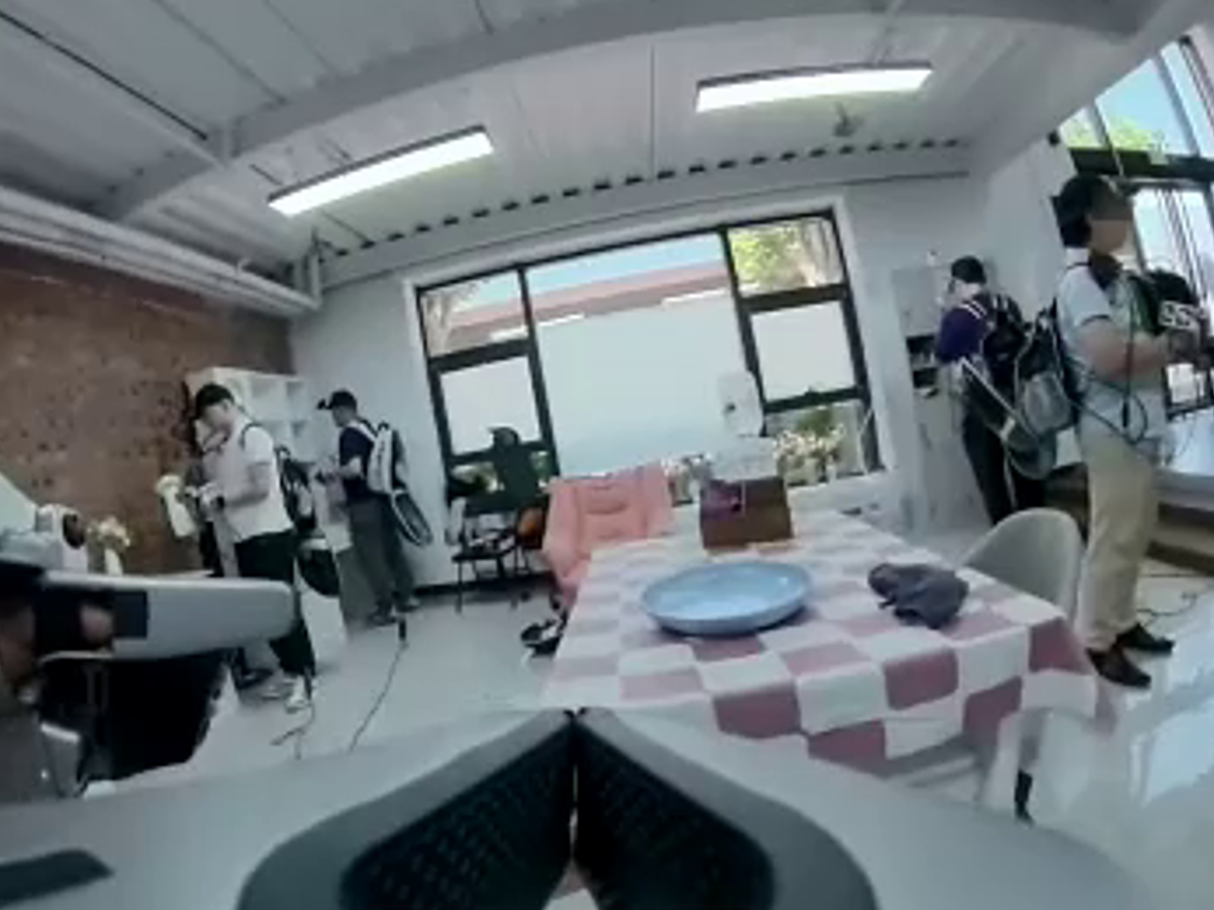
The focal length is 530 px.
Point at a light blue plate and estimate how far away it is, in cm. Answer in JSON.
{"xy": [725, 593], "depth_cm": 79.1}
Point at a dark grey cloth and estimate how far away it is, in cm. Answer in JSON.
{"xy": [921, 593], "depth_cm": 56.0}
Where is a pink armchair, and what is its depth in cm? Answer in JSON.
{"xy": [627, 505], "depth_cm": 287.1}
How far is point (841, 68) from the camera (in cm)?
200.2
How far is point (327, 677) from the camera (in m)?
2.697
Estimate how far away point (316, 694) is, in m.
2.473
